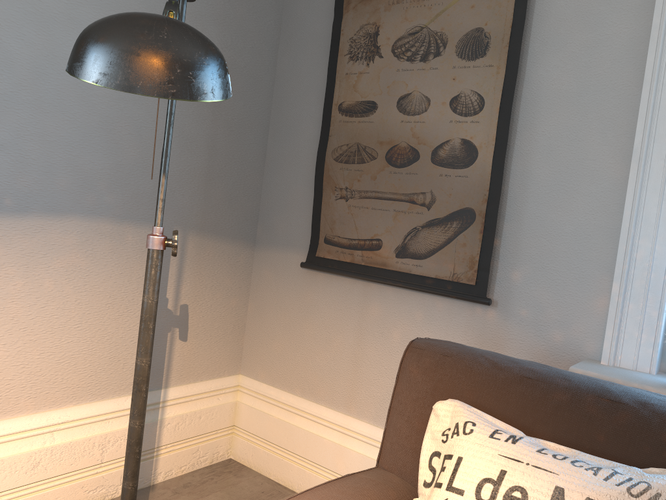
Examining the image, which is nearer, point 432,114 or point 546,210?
point 546,210

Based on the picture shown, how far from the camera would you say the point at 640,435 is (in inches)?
41.2

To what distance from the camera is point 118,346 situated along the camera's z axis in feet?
6.67

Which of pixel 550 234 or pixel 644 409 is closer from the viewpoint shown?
pixel 644 409

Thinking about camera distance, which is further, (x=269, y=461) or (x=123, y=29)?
(x=269, y=461)

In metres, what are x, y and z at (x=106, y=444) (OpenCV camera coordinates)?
(-0.79, 0.69, 2.00)

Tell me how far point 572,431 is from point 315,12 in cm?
187

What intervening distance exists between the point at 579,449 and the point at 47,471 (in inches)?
63.2

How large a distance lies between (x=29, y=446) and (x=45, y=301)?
1.49 ft

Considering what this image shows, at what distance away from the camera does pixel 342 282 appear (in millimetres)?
2214

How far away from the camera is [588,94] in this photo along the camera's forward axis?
1693mm

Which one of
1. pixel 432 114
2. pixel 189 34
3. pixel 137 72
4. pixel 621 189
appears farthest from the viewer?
pixel 432 114

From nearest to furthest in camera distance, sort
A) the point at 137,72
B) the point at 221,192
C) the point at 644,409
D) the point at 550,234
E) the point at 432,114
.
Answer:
the point at 137,72, the point at 644,409, the point at 550,234, the point at 432,114, the point at 221,192

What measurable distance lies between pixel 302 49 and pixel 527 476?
6.23 ft

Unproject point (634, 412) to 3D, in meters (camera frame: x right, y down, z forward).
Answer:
(0.56, 0.31, 1.07)

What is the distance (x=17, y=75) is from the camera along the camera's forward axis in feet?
5.44

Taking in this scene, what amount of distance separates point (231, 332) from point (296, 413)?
44 centimetres

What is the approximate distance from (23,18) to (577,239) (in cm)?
173

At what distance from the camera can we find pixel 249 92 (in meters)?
2.36

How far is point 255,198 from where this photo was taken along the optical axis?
247 centimetres

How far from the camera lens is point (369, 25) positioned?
6.96 ft

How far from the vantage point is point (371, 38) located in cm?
212

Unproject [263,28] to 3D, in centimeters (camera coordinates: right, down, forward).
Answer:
(-29, -90, 238)
